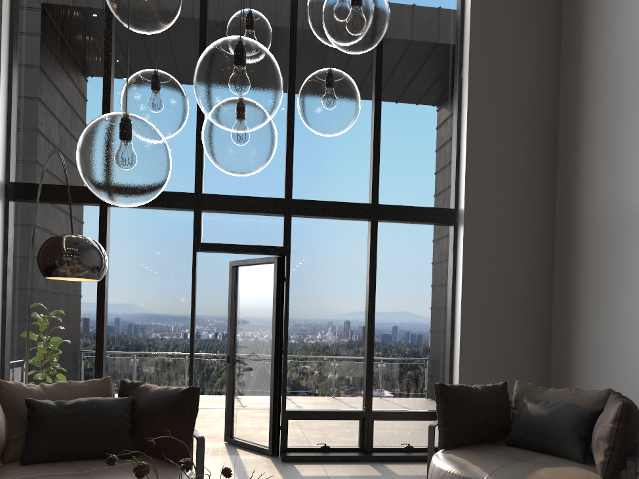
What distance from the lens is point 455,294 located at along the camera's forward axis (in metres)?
5.76

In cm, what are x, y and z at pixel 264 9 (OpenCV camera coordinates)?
(-53, -221, 602)

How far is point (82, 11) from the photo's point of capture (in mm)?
5772

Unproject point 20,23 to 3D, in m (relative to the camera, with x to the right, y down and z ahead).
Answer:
(-2.76, -1.96, 5.68)

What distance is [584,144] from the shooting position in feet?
18.0

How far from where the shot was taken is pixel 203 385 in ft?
32.2

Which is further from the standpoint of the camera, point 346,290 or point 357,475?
point 346,290

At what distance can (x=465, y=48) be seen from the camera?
19.9ft

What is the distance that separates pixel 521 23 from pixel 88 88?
425 centimetres

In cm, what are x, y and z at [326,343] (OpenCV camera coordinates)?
(7, 103, 563)

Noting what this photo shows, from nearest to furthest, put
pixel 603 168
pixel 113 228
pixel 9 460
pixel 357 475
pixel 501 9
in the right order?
pixel 9 460 → pixel 357 475 → pixel 603 168 → pixel 113 228 → pixel 501 9

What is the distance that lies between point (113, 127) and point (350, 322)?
4.44 meters

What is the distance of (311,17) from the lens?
1965 millimetres

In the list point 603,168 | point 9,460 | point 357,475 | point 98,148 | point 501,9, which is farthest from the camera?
point 501,9

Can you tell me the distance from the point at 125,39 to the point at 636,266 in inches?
196

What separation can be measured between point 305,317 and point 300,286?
1.03ft

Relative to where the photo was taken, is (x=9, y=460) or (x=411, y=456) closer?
(x=9, y=460)

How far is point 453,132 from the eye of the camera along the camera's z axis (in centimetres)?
610

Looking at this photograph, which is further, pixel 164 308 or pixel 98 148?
pixel 164 308

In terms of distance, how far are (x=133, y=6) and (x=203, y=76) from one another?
48cm

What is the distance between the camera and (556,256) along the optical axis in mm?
5747

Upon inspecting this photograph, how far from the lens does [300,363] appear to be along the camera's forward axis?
5.57m

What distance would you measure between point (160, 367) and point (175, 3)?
4139 mm
